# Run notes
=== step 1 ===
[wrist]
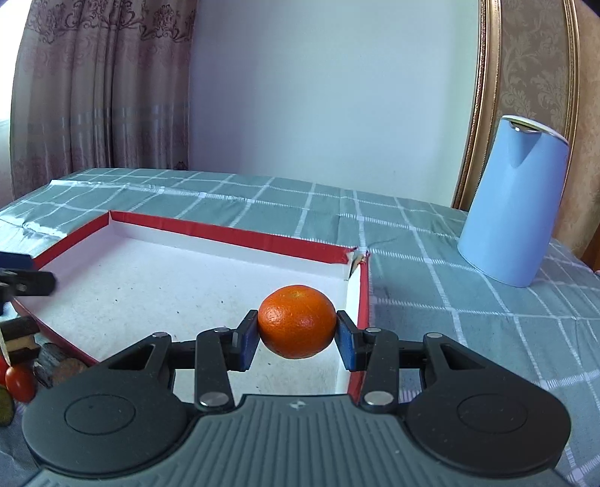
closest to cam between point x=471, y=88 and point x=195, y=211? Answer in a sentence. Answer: The nearer one is point x=195, y=211.
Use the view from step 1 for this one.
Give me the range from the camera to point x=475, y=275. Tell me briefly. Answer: About 32.5 cm.
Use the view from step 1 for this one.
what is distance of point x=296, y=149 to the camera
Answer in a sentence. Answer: I'd say 107.8 cm.
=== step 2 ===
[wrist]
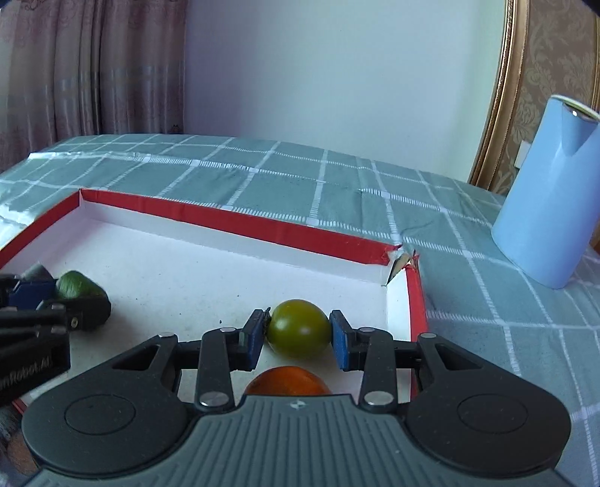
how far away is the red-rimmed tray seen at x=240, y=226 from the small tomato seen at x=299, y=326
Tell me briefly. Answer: Approximately 11.3 cm.
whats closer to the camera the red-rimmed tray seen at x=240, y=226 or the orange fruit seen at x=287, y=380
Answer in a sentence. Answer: The orange fruit is closer.
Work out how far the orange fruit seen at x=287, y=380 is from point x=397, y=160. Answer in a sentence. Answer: They're about 93.9 cm apart.
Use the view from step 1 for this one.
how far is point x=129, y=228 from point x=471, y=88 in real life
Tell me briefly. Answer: Roughly 103.9 cm.
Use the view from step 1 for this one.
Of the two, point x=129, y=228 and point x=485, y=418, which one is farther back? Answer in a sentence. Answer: The farther one is point x=129, y=228.
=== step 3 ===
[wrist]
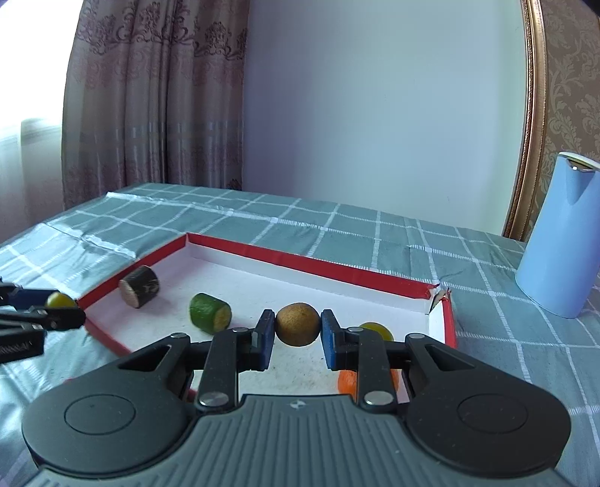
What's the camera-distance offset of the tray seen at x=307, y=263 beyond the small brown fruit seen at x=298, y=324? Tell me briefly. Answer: 18.2 cm farther.
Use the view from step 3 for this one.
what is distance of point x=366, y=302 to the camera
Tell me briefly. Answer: About 29.0 cm.
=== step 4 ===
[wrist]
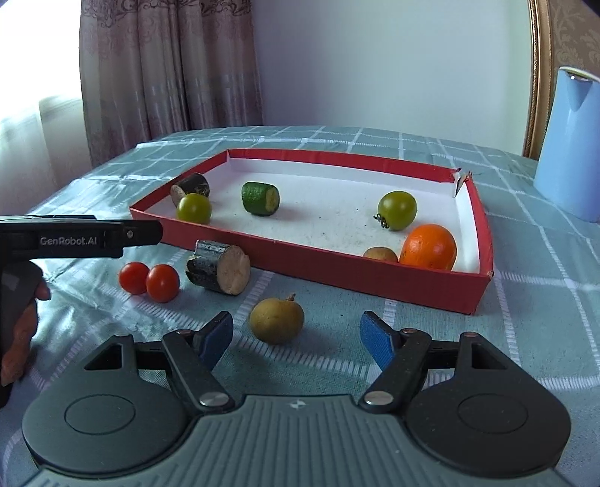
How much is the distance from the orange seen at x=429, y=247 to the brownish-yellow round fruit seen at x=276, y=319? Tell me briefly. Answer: 10.0 cm
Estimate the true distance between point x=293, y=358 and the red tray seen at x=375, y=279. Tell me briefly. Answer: Roughly 7.0 cm.
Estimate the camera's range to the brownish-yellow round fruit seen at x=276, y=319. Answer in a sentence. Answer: It's roughly 14.6 cm from the lens.
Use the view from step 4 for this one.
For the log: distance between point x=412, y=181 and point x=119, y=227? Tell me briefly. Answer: ~29.5 cm
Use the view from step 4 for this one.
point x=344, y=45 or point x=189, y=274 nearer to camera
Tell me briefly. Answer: Point x=189, y=274.
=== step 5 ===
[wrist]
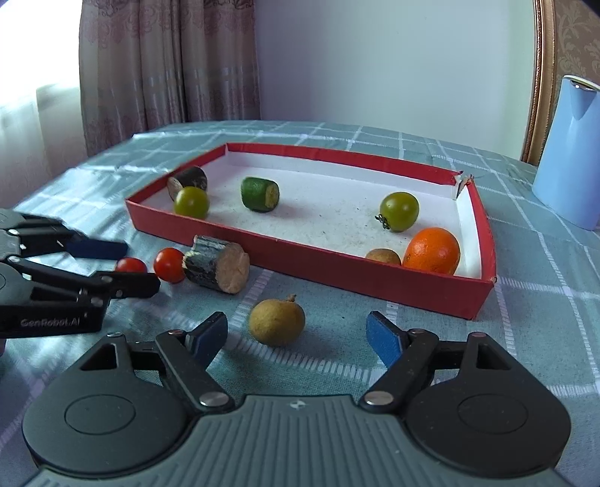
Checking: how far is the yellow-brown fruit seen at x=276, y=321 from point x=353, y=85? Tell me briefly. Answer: approx 114.9 cm
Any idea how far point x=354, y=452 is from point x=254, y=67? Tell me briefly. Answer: approx 148.9 cm
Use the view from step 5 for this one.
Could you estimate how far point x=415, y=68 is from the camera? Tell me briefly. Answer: About 83.0 cm.
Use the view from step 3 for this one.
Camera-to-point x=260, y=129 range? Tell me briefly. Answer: About 123.8 cm from the camera.
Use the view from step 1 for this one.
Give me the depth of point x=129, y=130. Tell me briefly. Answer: 89.8 cm or so.
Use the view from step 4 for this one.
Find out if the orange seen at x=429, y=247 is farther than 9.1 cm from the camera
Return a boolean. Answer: true
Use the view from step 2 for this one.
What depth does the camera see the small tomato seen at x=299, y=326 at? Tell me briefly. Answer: 12.3 cm from the camera.
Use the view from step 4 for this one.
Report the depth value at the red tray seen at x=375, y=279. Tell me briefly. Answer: About 17.0 cm from the camera.
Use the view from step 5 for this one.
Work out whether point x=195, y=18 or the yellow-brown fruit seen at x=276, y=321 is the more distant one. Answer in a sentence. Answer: Point x=195, y=18 lies farther out.
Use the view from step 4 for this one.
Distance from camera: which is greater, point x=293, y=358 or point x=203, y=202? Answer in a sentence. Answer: The more distant is point x=203, y=202.
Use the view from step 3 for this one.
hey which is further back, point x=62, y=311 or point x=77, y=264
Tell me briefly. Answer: Point x=77, y=264, I'd say.
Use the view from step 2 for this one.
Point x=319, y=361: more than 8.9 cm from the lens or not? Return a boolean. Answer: true
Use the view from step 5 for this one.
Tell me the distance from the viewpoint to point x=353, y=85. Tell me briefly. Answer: Approximately 100.3 cm.
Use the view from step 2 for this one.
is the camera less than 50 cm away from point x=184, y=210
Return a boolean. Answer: true
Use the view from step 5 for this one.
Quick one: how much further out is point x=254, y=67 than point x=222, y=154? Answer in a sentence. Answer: My estimate is 80.5 cm.
